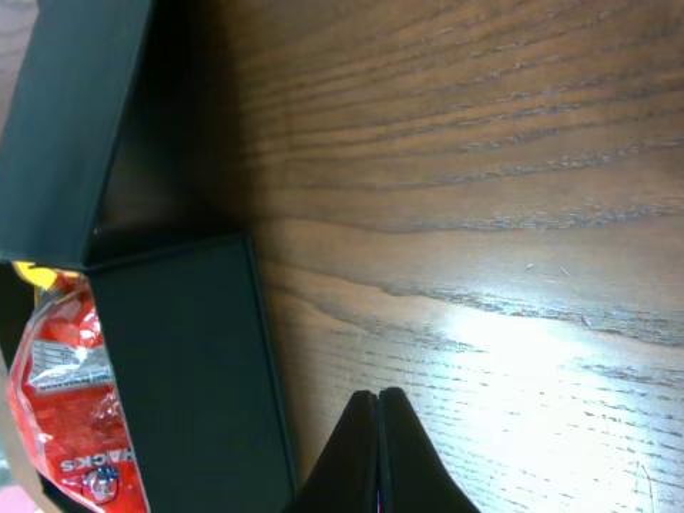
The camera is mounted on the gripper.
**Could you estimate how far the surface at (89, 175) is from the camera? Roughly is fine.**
~8 inches.

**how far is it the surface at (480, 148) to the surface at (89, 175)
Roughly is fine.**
~6 inches.

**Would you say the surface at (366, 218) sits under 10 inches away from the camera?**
Yes.

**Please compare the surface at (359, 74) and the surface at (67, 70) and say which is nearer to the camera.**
The surface at (359, 74).

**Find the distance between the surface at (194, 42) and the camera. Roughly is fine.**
~9 inches.

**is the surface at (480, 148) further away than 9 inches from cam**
No.

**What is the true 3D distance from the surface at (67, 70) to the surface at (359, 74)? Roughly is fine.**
~7 inches.

